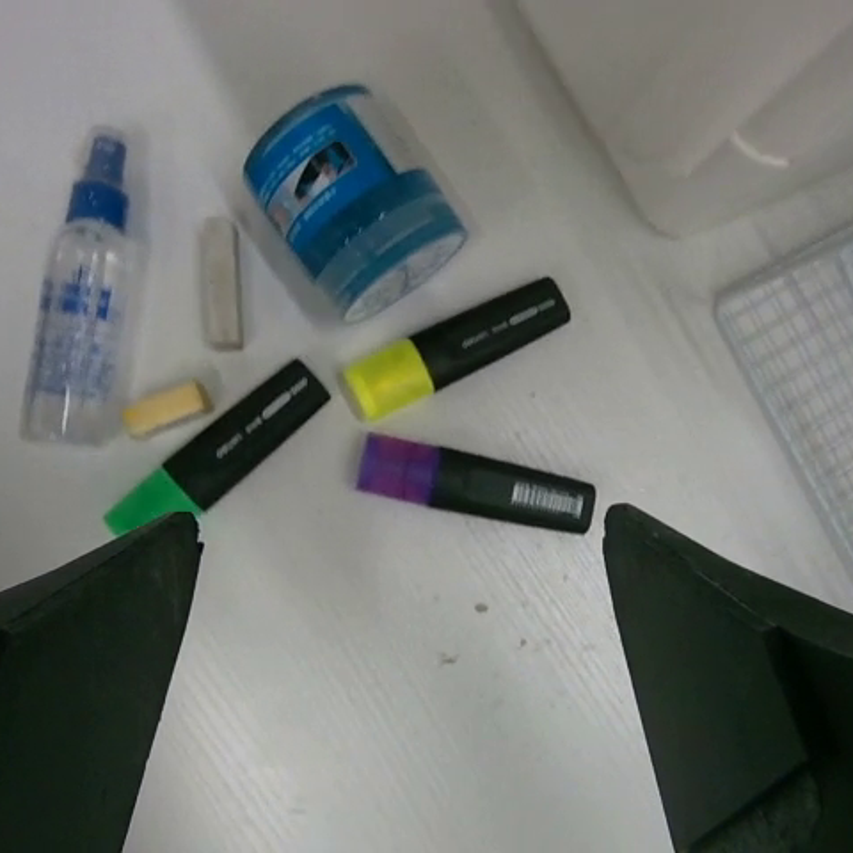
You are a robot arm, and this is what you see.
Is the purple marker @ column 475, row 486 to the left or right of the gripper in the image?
Right.
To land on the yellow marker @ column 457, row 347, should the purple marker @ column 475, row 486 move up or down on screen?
Up.
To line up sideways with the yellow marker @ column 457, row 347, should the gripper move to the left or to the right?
Right.
